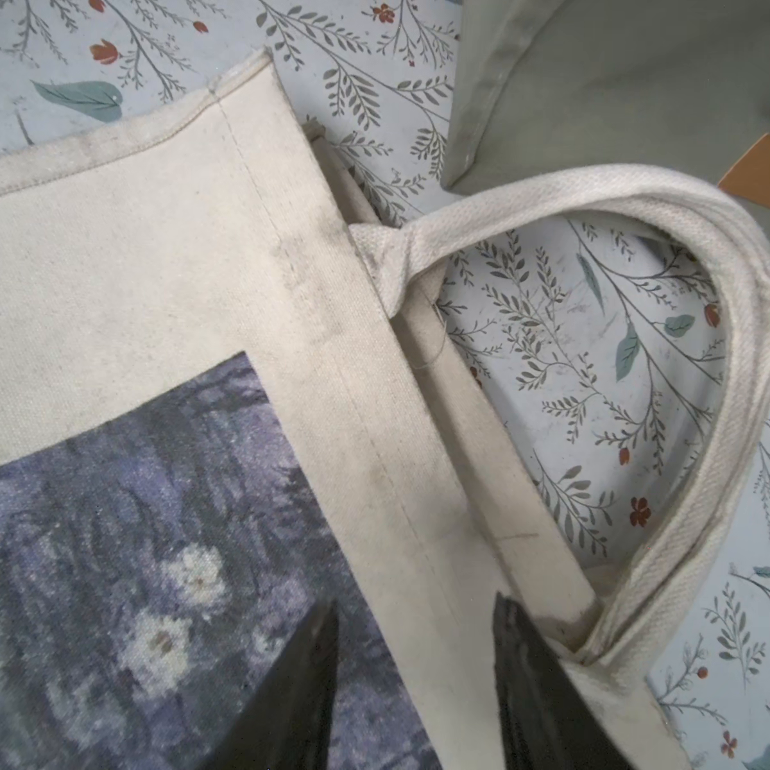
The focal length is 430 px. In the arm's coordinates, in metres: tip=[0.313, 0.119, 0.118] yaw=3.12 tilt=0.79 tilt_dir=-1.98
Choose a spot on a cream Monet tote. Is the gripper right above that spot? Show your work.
Cream Monet tote: pixel (151, 437)
Spot straight below the gripper: (359, 574)
Gap right in the image ≈ -0.073 m
Gap up in the image ≈ 0.042 m
Image right, in the arm's axes = (cos(yaw), sin(yaw)) = (cos(3.12), sin(3.12)) = (-1.000, 0.022)
Image up, in the arm's axes = (-sin(yaw), cos(yaw)) = (-0.022, -1.000)
Move = gap right × image right + gap up × image up = -0.073 × (-1.000, 0.022) + 0.042 × (-0.022, -1.000) = (0.072, -0.044) m
Goal = tip + move = (0.313, 0.119) + (0.072, -0.044) = (0.385, 0.075) m
Distance to move = √(0.072² + (-0.044)²) = 0.084 m
Lined up (within 0.02 m)? 0.084 ≥ 0.02, so no
